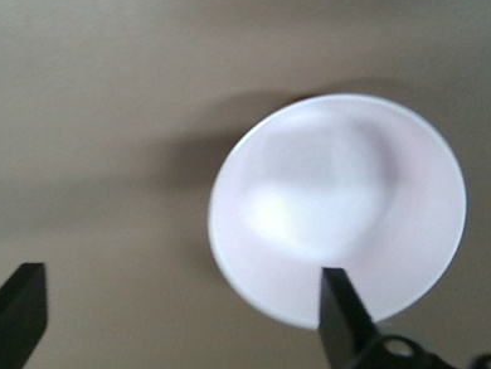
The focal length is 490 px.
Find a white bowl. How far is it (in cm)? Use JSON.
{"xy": [345, 181], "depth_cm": 26.1}
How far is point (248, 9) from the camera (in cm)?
24.5
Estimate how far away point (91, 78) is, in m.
0.253
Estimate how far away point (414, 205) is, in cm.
24.8
